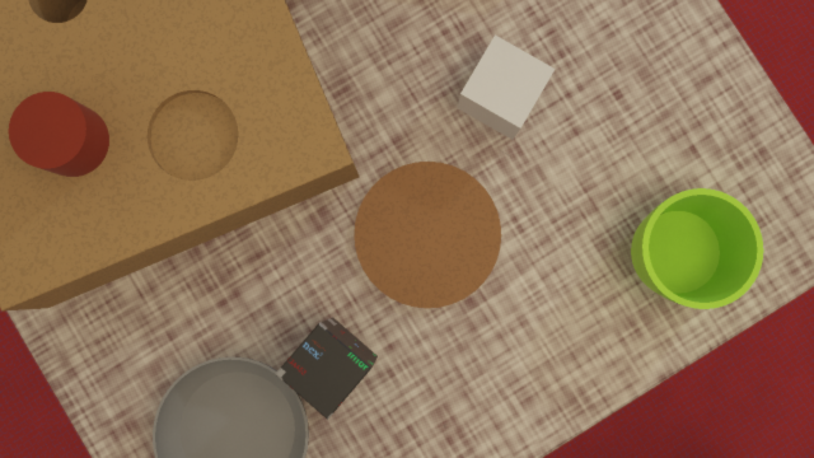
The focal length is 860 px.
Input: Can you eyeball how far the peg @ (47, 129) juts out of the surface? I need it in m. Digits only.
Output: 0.04
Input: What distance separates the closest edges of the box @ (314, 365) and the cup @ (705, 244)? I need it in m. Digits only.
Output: 0.17
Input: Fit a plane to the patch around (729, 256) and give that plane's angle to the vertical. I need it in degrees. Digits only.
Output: 8
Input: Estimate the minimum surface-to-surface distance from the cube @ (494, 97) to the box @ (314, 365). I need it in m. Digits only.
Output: 0.16
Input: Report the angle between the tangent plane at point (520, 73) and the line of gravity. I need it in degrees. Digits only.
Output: 90
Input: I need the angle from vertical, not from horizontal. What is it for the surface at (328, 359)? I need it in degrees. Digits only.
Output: 90
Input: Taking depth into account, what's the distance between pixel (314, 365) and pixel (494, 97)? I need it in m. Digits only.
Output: 0.19
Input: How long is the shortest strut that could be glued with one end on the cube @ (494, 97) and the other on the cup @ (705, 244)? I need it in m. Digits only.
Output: 0.09
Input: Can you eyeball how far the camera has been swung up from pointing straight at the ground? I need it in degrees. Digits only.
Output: 4
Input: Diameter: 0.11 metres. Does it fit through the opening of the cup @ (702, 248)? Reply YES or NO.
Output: NO
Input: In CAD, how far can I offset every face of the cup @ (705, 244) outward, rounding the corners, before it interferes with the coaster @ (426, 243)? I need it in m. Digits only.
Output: 0.08
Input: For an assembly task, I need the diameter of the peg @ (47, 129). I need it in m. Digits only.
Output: 0.04
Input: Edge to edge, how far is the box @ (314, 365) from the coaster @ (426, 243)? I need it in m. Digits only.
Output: 0.03
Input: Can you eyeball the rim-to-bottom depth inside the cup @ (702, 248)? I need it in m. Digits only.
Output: 0.05
